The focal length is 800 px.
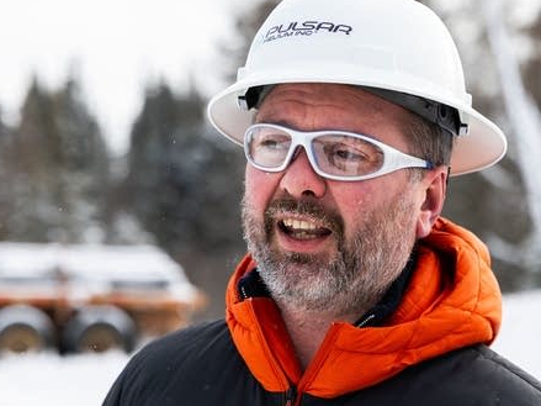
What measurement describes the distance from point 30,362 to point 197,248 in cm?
1484

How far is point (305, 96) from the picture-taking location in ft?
6.04

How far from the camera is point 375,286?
5.83 feet

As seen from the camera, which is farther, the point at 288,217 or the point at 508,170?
the point at 508,170

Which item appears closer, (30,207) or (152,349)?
(152,349)

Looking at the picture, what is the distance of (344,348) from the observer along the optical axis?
1.64 metres

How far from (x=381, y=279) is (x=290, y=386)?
31 centimetres

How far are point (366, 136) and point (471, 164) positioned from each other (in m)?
0.66

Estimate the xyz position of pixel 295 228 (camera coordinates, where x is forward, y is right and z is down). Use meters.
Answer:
(1.75, 0.05, 0.06)

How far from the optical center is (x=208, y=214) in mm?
25806

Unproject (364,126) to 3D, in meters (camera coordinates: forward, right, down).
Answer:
(1.76, 0.21, -0.17)

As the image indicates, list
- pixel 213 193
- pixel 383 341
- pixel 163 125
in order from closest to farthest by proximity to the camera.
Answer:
pixel 383 341, pixel 213 193, pixel 163 125

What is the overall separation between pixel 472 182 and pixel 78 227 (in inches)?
496

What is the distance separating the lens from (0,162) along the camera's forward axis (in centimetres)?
3295

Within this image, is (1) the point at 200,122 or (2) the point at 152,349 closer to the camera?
(2) the point at 152,349

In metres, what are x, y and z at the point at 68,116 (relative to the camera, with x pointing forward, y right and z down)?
(35.44, -8.82, -3.77)

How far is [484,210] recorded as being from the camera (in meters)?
22.5

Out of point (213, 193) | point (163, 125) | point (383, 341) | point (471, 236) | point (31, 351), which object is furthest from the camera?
point (163, 125)

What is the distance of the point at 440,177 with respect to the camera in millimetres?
1907

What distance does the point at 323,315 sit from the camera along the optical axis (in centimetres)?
182

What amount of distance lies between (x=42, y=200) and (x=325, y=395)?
26.2 metres

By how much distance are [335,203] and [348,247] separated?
3.9 inches

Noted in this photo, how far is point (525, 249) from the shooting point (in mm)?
19906
